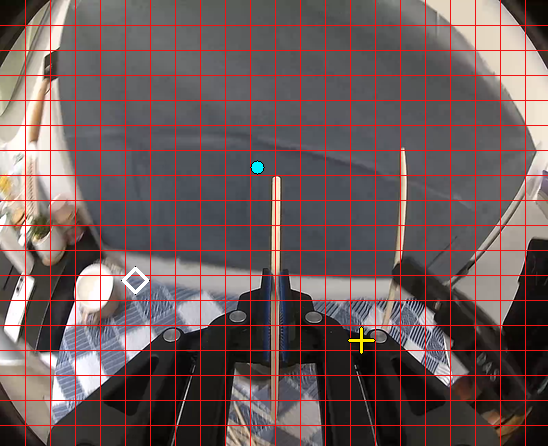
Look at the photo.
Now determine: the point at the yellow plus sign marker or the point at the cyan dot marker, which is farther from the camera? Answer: point at the cyan dot marker
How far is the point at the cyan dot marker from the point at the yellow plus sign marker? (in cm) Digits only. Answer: 26.8
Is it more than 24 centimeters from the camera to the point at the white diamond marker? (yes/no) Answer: Yes
